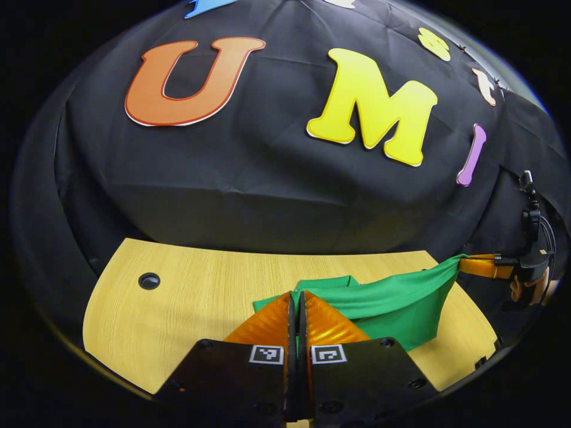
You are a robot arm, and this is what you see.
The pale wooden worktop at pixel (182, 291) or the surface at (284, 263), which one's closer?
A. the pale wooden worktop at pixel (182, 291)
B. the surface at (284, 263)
A. the pale wooden worktop at pixel (182, 291)
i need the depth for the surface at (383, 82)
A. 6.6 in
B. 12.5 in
B. 12.5 in
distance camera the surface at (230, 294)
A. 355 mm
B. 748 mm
A. 355 mm
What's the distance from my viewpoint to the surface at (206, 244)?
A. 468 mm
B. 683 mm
A. 468 mm
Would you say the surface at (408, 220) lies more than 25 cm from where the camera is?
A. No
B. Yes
B. Yes
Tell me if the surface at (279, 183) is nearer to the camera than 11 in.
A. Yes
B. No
B. No
